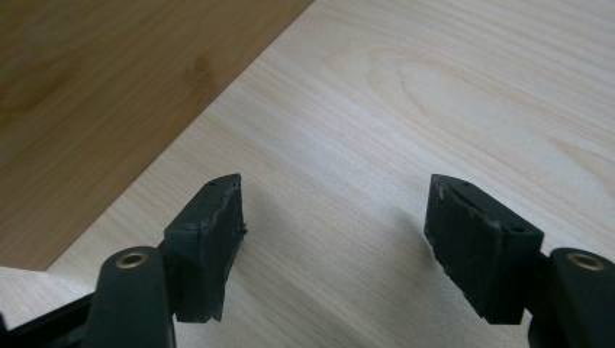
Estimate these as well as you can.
depth reading for the spot at (242, 105) = 13.2 cm
estimated depth of the spot at (563, 115) = 13.0 cm
dist the spot at (563, 115) to the spot at (486, 179) = 4.9 cm
sensor-to-spot at (44, 229) distance = 9.5 cm
point-to-point distance the spot at (319, 300)–the spot at (242, 105) = 8.2 cm
the spot at (463, 42) camera depth = 14.8 cm
